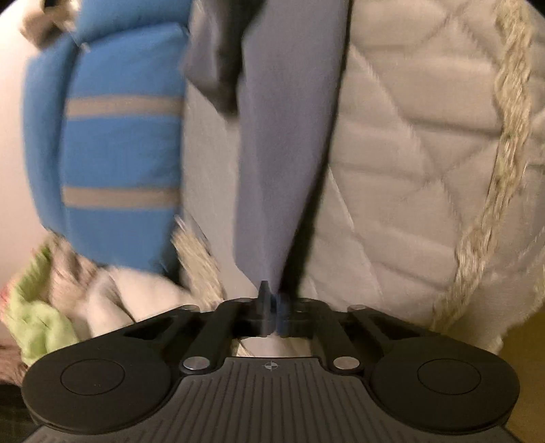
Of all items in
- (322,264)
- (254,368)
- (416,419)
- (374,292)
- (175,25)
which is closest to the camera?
(416,419)

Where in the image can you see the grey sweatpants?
(283,143)

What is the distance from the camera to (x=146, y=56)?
1.301ft

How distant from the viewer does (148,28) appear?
38.7 centimetres

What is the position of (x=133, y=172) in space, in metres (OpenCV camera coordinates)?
(-0.295, -0.123, 0.484)

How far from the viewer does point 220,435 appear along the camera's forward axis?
0.127ft

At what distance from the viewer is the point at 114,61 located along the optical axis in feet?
1.281

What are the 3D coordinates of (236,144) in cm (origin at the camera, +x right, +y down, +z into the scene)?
(-3.4, -8.4, 24.2)

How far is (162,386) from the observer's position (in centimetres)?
5.2

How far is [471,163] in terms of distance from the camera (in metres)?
0.065

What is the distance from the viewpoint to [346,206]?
121 millimetres

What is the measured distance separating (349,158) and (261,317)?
81 mm

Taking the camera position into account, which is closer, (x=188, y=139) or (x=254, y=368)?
(x=254, y=368)

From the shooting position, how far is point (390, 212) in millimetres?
98

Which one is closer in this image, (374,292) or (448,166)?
(448,166)

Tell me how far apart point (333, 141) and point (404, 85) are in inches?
1.81

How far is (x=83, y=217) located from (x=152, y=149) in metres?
0.250

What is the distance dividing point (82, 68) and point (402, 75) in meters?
0.685
